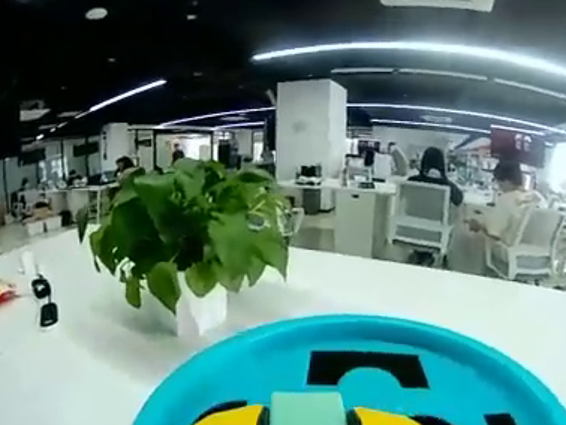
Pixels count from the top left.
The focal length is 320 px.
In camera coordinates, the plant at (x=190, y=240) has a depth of 43.9 cm.
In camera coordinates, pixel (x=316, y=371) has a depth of 14.7 cm.
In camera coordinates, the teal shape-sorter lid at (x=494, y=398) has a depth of 11.1 cm.
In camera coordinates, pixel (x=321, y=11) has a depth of 276.0 cm.
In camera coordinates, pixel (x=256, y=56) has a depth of 393.4 cm.
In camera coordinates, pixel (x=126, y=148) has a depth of 567.5 cm.
